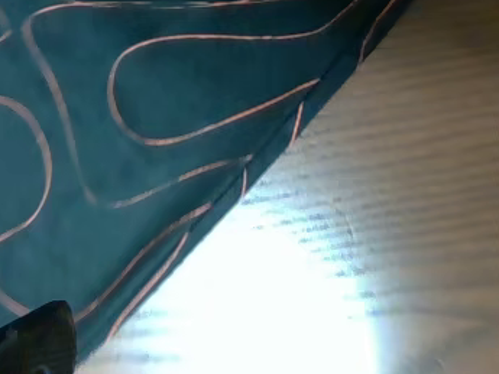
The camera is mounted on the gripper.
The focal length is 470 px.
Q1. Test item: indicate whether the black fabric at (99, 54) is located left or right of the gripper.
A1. Left

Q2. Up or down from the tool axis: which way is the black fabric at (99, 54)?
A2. Up

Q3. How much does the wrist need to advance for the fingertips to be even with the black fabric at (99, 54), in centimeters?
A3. Approximately 9 cm

